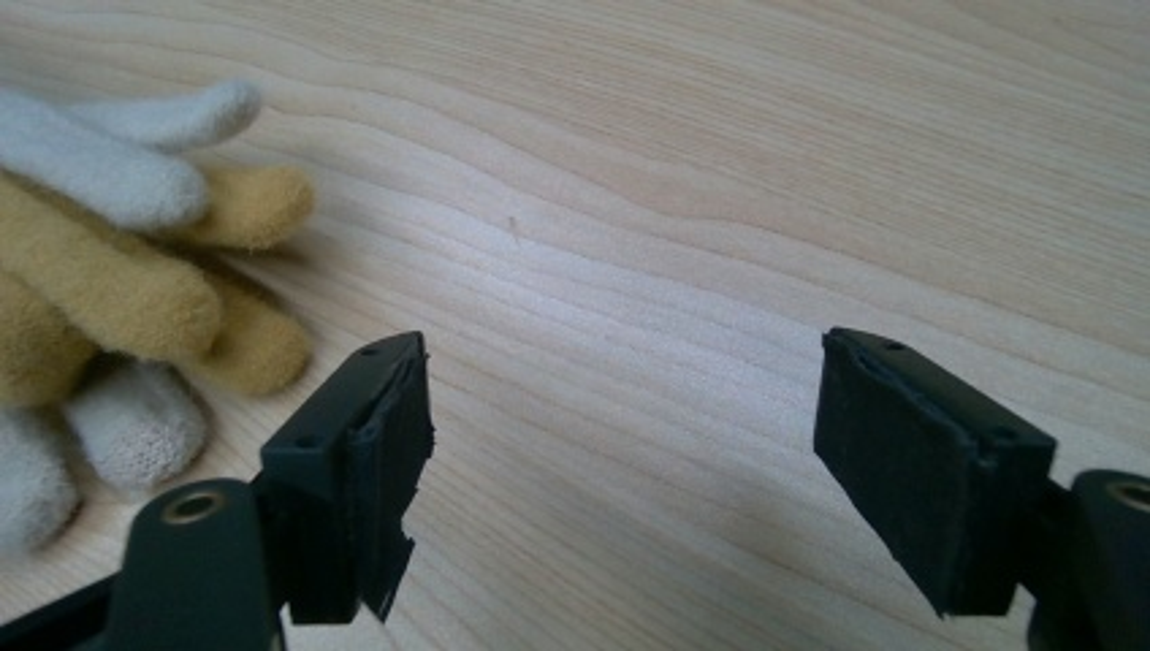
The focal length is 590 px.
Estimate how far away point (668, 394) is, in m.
0.137
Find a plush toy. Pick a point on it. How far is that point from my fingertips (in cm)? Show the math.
Where the fingertips would meet: pixel (620, 359), depth: about 11.2 cm
Plush toy: pixel (112, 291), depth: about 12.2 cm
Forward = object depth - fingertip depth = 12.2 - 11.2 = 1.0 cm
Right of the fingertips: about -10.5 cm
Down from the fingertips: about -1.4 cm
Total distance = sqrt(forward^2 + right^2 + down^2) = sqrt(1.0^2 + (-10.5)^2 + (-1.4)^2) = 10.6 cm
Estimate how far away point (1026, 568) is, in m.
0.064
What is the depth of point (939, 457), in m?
0.067
